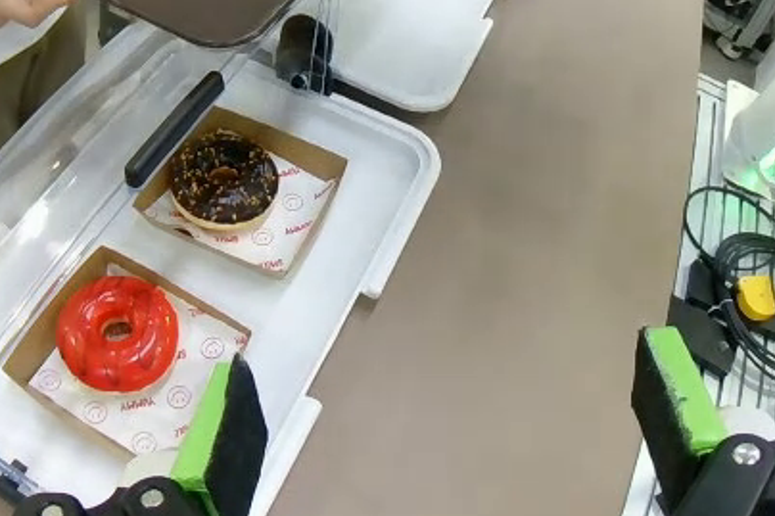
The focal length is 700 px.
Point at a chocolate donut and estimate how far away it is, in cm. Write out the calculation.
Location: (221, 175)
Edge pixels: (171, 179), (277, 179)
Size in the image = 277 - 171 = 106 px
True size: about 8.9 cm
Depth = focal length * true size / size in the image = 700 * 8.9 / 106 = 58.8 cm
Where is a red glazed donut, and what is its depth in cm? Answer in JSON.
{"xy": [110, 361], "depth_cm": 45.5}
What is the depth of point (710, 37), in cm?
247.7
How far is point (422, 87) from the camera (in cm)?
71.5
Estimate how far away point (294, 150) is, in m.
0.62
